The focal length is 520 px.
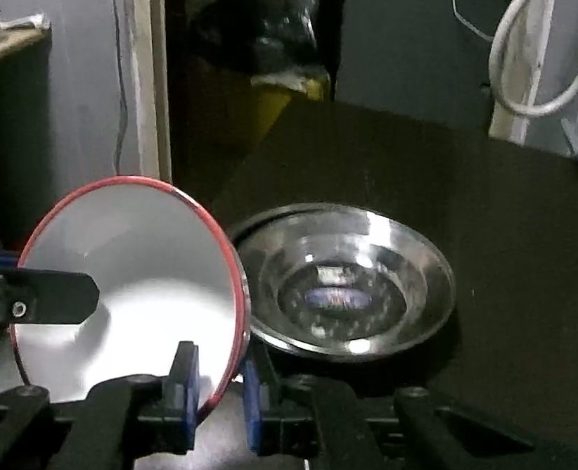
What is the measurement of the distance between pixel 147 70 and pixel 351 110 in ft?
1.70

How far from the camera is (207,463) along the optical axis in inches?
10.52

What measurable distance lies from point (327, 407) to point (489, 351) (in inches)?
11.93

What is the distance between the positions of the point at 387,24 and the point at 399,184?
0.80m

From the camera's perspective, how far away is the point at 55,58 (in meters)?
1.01

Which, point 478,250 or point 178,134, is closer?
point 478,250

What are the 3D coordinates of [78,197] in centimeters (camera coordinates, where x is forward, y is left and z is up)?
(15.7, 6.7, 1.2)

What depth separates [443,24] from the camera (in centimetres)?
113.4

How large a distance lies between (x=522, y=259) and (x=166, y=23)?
33.56 inches

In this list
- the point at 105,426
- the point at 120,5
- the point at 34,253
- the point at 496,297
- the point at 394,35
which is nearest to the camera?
the point at 105,426

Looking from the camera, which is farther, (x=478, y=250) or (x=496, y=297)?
(x=478, y=250)

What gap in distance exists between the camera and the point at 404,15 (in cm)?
115.0

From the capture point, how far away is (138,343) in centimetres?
16.7

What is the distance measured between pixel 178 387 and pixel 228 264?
4.8 centimetres

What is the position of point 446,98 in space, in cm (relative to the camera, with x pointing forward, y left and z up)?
(123.6, -39.8, 33.4)

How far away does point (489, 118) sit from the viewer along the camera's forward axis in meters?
1.23

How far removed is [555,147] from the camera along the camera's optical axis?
0.84 metres

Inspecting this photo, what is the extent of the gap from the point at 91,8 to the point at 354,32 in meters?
0.62

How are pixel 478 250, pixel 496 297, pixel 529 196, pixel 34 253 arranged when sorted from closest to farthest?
pixel 34 253
pixel 496 297
pixel 478 250
pixel 529 196

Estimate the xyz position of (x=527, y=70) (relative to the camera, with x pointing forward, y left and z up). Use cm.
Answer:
(81.6, -42.3, 28.0)

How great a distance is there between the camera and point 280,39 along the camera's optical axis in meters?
1.73

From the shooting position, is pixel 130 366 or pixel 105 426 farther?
pixel 130 366

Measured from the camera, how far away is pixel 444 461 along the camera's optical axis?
2.69 inches
